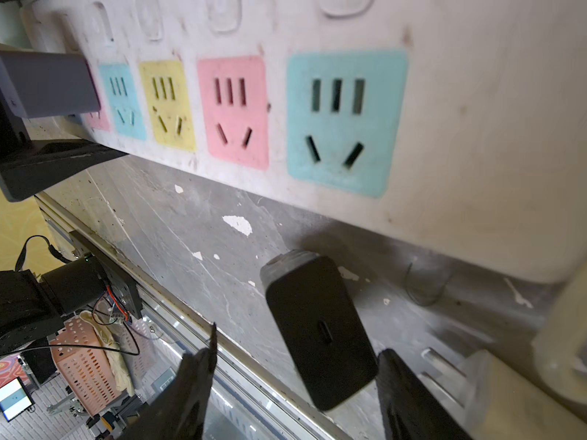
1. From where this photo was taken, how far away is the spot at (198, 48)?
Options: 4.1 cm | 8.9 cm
8.9 cm
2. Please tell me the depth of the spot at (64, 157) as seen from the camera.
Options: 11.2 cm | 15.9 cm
15.9 cm
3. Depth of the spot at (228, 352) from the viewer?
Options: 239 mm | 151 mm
239 mm
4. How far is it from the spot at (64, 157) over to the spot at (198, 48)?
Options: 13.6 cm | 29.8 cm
13.6 cm
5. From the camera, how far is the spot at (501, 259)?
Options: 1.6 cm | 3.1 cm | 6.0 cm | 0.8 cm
6.0 cm
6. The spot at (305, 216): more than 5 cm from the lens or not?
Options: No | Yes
Yes
